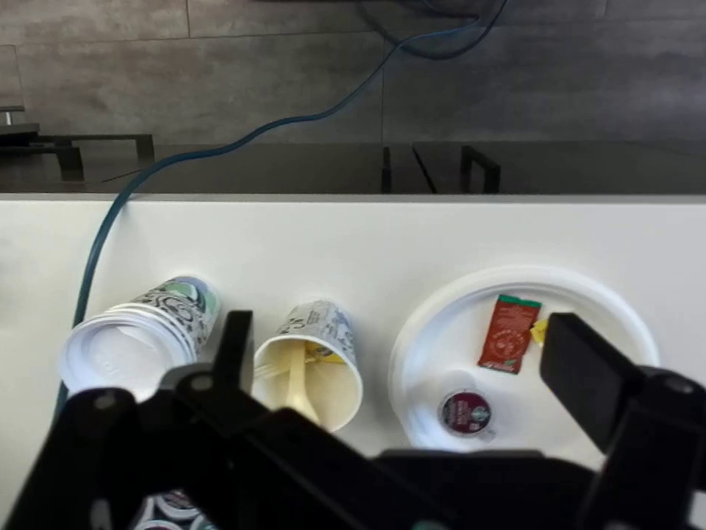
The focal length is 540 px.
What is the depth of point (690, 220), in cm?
43.1
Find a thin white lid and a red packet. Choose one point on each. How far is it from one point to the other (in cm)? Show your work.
Thin white lid: at (128, 357), depth ≈ 40.1 cm
Red packet: at (510, 335), depth ≈ 47.2 cm
Gap across the image ≈ 31.3 cm
Depth gap = 47.2 − 40.1 = 7.1 cm
Straight-line distance = √(gap across the image² + depth gap²) = √(31.3² + 7.1²) = 32.1 cm
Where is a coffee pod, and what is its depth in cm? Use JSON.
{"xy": [467, 411], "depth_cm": 45.5}
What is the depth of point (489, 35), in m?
1.206
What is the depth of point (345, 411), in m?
0.406
